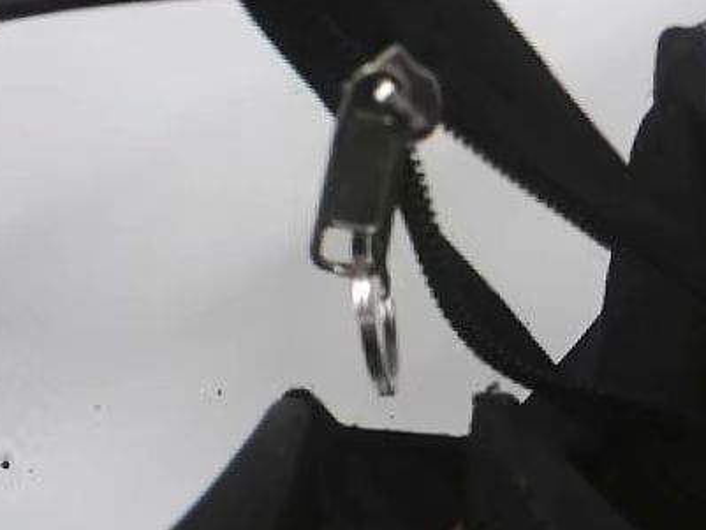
Which one is deeper in the image, the surface at 46,451 or the zipper seen at 361,171?
a) the zipper seen at 361,171
b) the surface at 46,451
b) the surface at 46,451
how much farther is the surface at 187,344 compared to the surface at 479,58
a) 16.0 inches
b) 4.2 inches
c) 6.5 inches
d) 10.2 inches
d) 10.2 inches
How far apart are the zipper seen at 361,171 and the surface at 479,58 in real space, point to point?
0.7 inches
